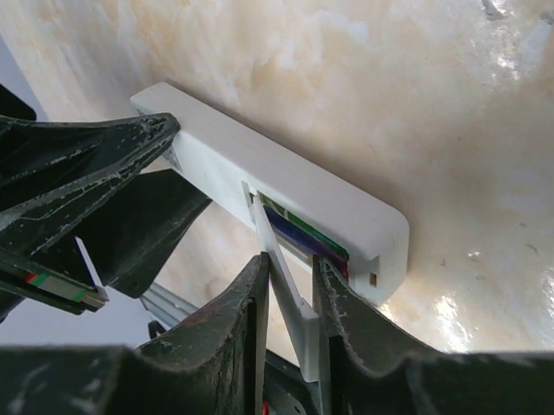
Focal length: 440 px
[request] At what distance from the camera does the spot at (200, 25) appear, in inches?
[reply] about 6.8 in
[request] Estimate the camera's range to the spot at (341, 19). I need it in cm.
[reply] about 11.7 cm
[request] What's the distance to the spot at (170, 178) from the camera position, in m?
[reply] about 0.222 m
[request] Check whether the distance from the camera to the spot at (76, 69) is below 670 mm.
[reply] yes
